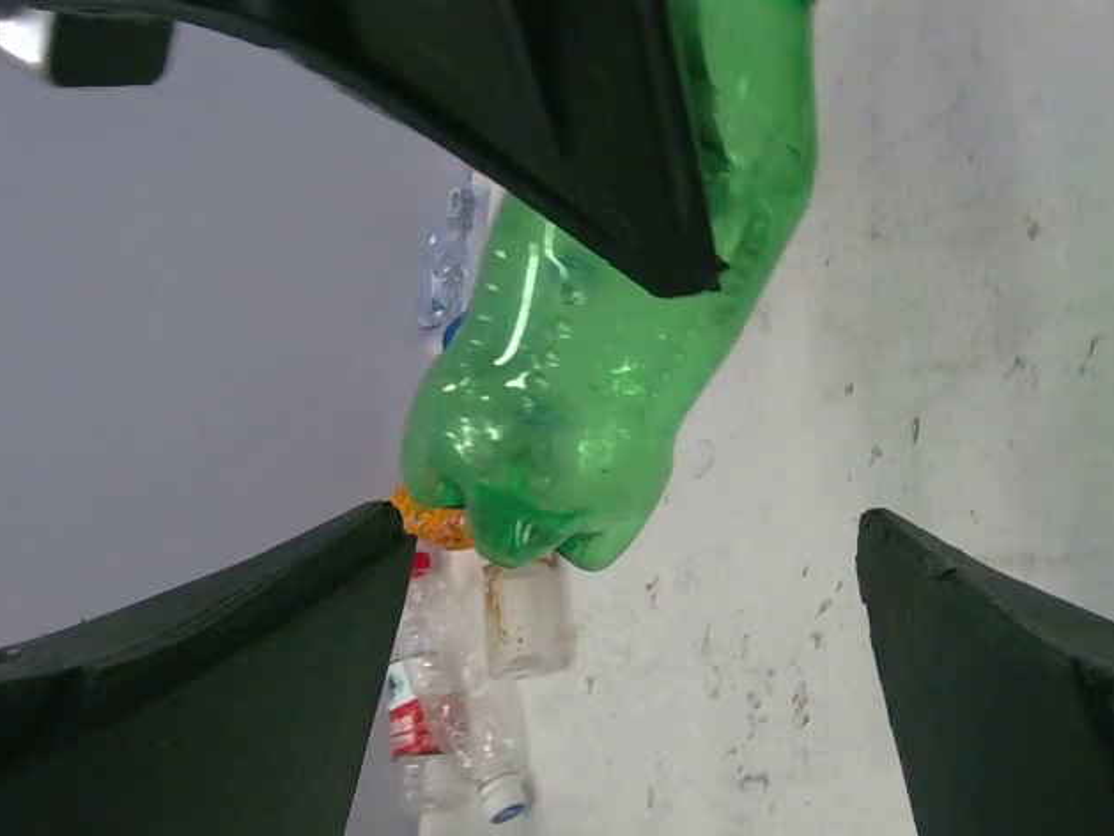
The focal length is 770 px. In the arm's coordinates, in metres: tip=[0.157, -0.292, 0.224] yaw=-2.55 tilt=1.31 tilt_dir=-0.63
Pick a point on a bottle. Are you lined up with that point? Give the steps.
Bottle: at (567, 379)
Where the gripper would land, going straight down: (1110, 575)
Error right in the image ≈ -0.008 m
Error up in the image ≈ 0.029 m
Image right, in the arm's axes = (cos(yaw), sin(yaw)) = (cos(-2.55), sin(-2.55)) = (-0.830, -0.558)
Image up, in the arm's axes = (-sin(yaw), cos(yaw)) = (0.558, -0.830)
Move = error right · image right + error up · image up = -0.008 · (-0.830, -0.558) + 0.029 · (0.558, -0.830) = (0.023, -0.020) m
New position = tip + move = (0.157, -0.292) + (0.023, -0.020) = (0.180, -0.312) m
Distance to move = √(0.023² + (-0.020)²) = 0.030 m
Lined up (within 0.02 m)? 0.030 ≥ 0.02, so no
